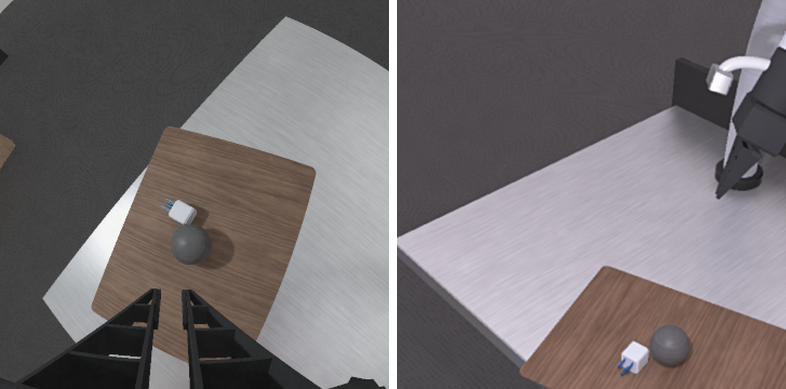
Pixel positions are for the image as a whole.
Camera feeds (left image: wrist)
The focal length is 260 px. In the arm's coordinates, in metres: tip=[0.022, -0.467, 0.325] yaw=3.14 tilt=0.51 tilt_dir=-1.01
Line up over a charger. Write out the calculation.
Charger: pixel (181, 212)
Going straight down, the gripper lands at: (223, 273)
Offset right in the picture ≈ -0.054 m
Offset up in the picture ≈ 0.086 m
Picture right, in the arm's axes = (cos(yaw), sin(yaw)) = (cos(3.14), sin(3.14)) = (-1.000, 0.002)
Picture up, in the arm's axes = (-sin(yaw), cos(yaw)) = (-0.002, -1.000)
Move = offset right × picture right + offset up × picture up = -0.054 × (-1.000, 0.002) + 0.086 × (-0.002, -1.000) = (0.054, -0.086) m
New position = tip + move = (0.022, -0.467) + (0.054, -0.086) = (0.076, -0.553) m
Distance to move = √(0.054² + (-0.086)²) = 0.102 m
Lined up to begin with (within 0.02 m)? 0.102 ≥ 0.02, so no
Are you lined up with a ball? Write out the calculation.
Ball: pixel (191, 244)
Going straight down, the gripper lands at: (223, 273)
Offset right in the picture ≈ -0.035 m
Offset up in the picture ≈ 0.038 m
Picture right, in the arm's axes = (cos(yaw), sin(yaw)) = (cos(3.14), sin(3.14)) = (-1.000, 0.002)
Picture up, in the arm's axes = (-sin(yaw), cos(yaw)) = (-0.002, -1.000)
Move = offset right × picture right + offset up × picture up = -0.035 × (-1.000, 0.002) + 0.038 × (-0.002, -1.000) = (0.035, -0.038) m
New position = tip + move = (0.022, -0.467) + (0.035, -0.038) = (0.057, -0.505) m
Distance to move = √(0.035² + (-0.038)²) = 0.052 m
Lined up (within 0.02 m)? 0.052 ≥ 0.02, so no
